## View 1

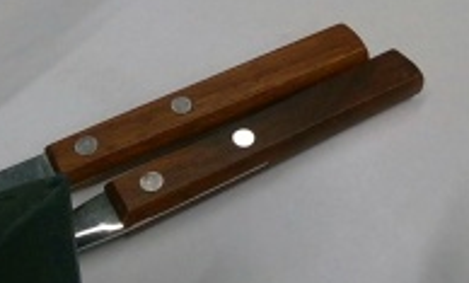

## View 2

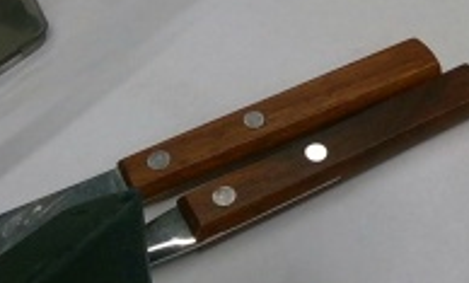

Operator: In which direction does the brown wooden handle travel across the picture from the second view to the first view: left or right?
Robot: left
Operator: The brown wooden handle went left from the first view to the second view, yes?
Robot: no
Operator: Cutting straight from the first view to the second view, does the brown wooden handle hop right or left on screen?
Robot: right
